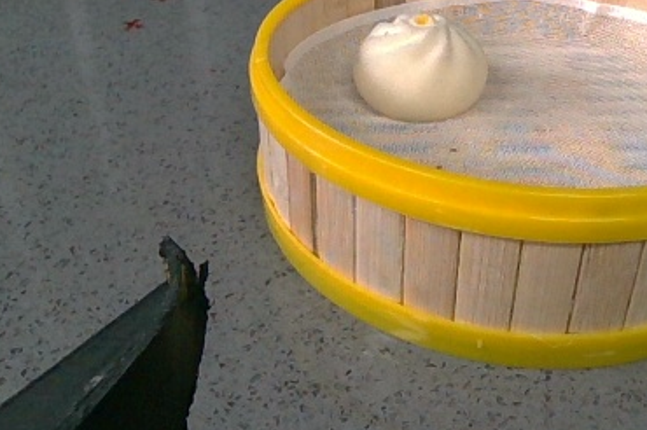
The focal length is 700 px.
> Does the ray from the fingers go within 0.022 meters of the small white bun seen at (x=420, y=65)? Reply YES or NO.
NO
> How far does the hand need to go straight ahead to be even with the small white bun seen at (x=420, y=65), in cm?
Approx. 18.8 centimeters.
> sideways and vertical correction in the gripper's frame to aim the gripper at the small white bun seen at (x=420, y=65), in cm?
Aligning the claw with the small white bun seen at (x=420, y=65) in gripper coordinates takes 1.1 centimeters to the left and 4.5 centimeters down.
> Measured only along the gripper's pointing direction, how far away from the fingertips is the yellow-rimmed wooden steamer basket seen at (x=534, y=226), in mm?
79 millimeters ahead.
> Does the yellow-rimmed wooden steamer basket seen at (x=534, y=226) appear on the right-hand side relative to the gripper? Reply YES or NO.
YES
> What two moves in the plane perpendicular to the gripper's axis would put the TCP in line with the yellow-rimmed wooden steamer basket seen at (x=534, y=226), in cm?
You'd move 2.1 centimeters to the right and 4.6 centimeters down.
